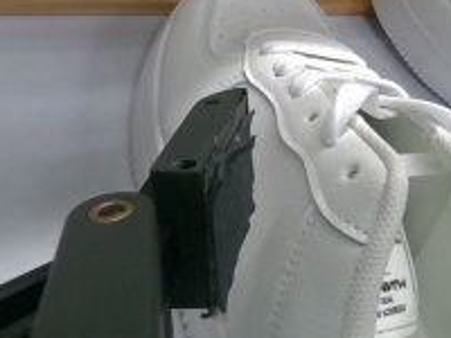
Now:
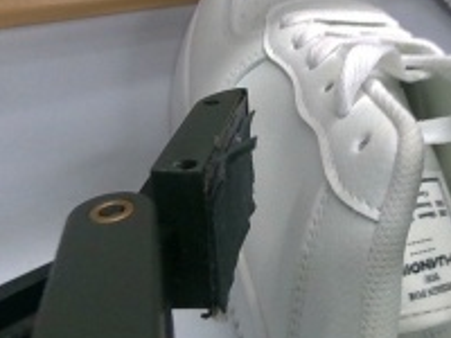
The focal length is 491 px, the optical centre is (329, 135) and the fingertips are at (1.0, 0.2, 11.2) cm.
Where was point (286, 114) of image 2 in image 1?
[269, 138]
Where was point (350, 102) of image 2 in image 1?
[337, 134]
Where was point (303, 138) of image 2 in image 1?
[287, 162]
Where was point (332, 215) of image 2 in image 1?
[318, 236]
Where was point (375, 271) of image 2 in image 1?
[360, 289]
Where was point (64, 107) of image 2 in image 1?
[18, 105]
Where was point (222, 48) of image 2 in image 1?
[198, 66]
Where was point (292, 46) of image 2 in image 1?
[272, 73]
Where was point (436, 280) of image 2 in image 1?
[389, 302]
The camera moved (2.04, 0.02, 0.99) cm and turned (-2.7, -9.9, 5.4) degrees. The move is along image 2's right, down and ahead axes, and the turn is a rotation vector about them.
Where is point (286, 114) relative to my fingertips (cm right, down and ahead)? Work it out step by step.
Same point in image 1: (269, 138)
Lens distortion: small
Without the rotation = (269, 138) rotated by (2.7, 9.9, -5.4) degrees = (353, 116)
Disparity in x = 353 - 286 = 67 px
Pixels from centre = 353 - 329 = 24 px
Depth = (focal length * move right - pixels from centre * move ahead) / disparity = (491 * 2.04 - 24 * 0.99) / 67 = (1001.64 - 23.76) / 67 = 977.88 / 67 = 14.6 cm
Right of the camera = (x - centre x) * depth / focal length = (286 - 329) * 14.6 / 491 = -1.3 cm
Down from the camera = (y - centre y) * depth / focal length = (114 - 135) * 14.6 / 491 = -0.6 cm
Offset = (right, down, depth) - fingertips = (-1.3, -0.6, 14.6) - (1.0, 0.2, 11.2) = (-2.3, -0.8, 3.4) cm
Would closing now pinch that exact spot? no
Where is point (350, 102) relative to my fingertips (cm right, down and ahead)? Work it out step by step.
Same point in image 1: (337, 134)
Lens distortion: small
Without the rotation = (337, 134) rotated by (2.7, 9.9, -5.4) degrees = (422, 106)
Disparity in x = 422 - 350 = 72 px
Pixels from centre = 422 - 329 = 93 px
Depth = (focal length * move right - pixels from centre * move ahead) / disparity = (491 * 2.04 - 93 * 0.99) / 72 = (1001.64 - 92.07) / 72 = 909.57 / 72 = 12.6 cm
Right of the camera = (x - centre x) * depth / focal length = (350 - 329) * 12.6 / 491 = 0.5 cm
Down from the camera = (y - centre y) * depth / focal length = (102 - 135) * 12.6 / 491 = -0.8 cm
Offset = (right, down, depth) - fingertips = (0.5, -0.8, 12.6) - (1.0, 0.2, 11.2) = (-0.5, -1.0, 1.4) cm
Would closing now pinch that exact spot? no
